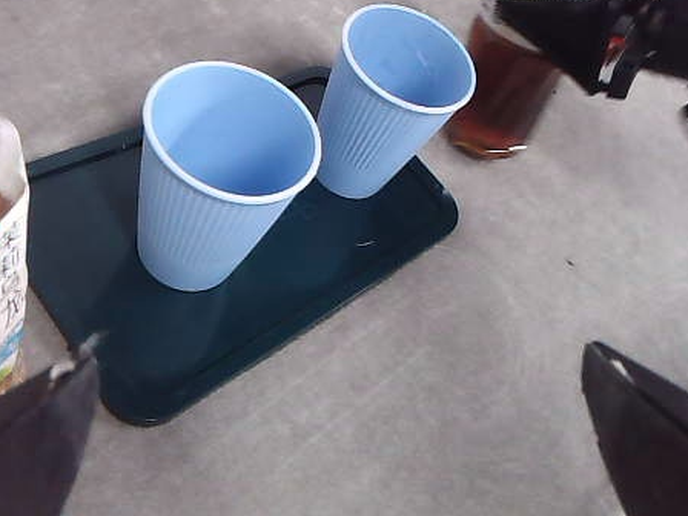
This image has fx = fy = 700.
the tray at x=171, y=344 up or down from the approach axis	down
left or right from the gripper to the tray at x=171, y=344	left
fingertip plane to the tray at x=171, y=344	211 millimeters
